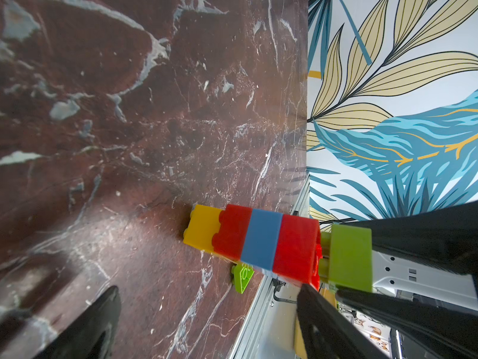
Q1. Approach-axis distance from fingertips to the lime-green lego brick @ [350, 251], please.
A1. ~0.8 in

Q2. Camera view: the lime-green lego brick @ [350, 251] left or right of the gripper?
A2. Right

